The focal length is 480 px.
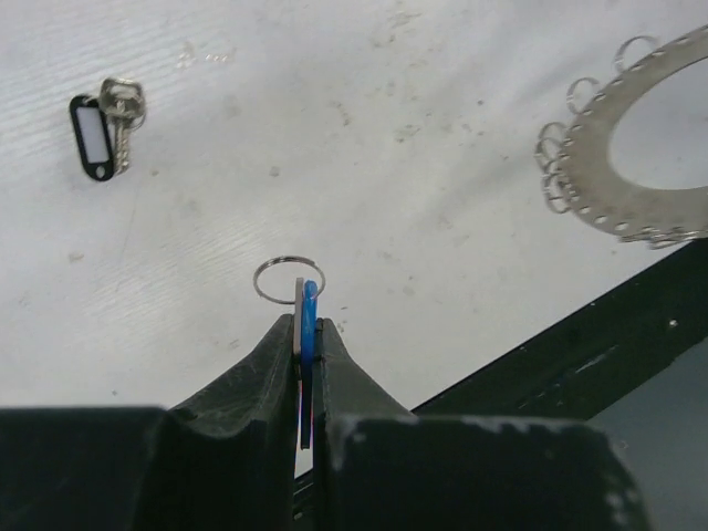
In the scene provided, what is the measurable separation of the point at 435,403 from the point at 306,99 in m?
0.281

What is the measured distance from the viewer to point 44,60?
25.3cm

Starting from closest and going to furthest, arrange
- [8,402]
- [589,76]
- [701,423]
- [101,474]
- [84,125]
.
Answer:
[101,474] → [84,125] → [8,402] → [589,76] → [701,423]

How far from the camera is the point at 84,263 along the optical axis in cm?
28.8

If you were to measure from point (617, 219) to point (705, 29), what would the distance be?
0.093 metres

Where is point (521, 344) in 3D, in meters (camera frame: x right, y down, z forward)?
(0.156, 0.074, 0.458)

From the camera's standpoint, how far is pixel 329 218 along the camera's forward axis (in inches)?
13.59

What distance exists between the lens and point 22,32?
246mm

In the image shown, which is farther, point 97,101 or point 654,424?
point 654,424

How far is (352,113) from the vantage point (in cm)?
33.1

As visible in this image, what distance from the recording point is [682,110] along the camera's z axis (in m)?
0.452

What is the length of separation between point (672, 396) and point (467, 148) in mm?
420

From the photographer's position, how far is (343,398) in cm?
8.3

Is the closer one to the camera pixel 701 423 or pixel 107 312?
pixel 107 312

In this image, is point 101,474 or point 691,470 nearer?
point 101,474

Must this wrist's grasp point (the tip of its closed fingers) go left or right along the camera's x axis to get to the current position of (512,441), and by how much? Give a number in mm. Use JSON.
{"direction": "right", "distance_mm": 25}

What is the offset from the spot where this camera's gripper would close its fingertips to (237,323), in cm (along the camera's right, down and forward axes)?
(-7.0, 2.3, 19.1)

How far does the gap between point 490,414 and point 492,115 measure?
273mm

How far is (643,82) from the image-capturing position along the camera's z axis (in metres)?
0.239

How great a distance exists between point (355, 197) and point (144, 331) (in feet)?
0.571

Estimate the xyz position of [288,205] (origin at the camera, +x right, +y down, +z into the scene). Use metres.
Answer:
(-0.046, -0.042, 0.331)

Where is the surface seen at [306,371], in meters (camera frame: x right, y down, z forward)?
(-0.012, 0.026, 0.115)

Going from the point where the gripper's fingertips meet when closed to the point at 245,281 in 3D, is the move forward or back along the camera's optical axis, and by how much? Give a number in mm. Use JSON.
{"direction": "forward", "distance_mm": 185}

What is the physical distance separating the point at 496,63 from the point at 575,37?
0.251 feet

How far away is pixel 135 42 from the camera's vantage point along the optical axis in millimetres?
268

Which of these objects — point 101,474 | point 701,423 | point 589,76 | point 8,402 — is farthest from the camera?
point 701,423

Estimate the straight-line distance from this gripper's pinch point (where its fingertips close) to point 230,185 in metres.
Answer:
0.190
